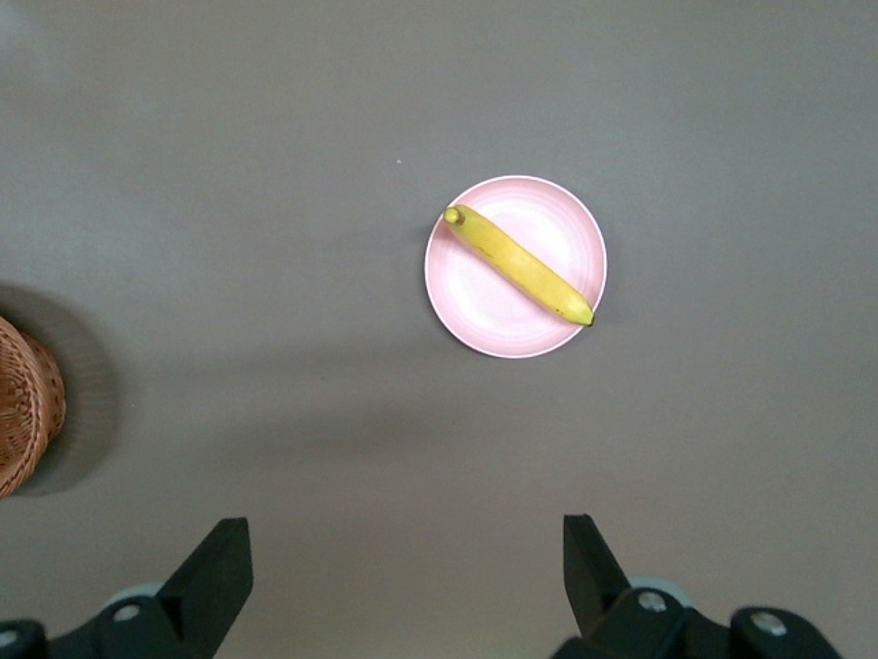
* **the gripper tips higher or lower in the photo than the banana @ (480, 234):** lower
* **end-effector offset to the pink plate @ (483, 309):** 0.062 metres to the right, 0.034 metres up, 0.444 metres forward
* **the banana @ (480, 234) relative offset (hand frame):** 0.054 metres to the right, 0.115 metres up, 0.397 metres forward
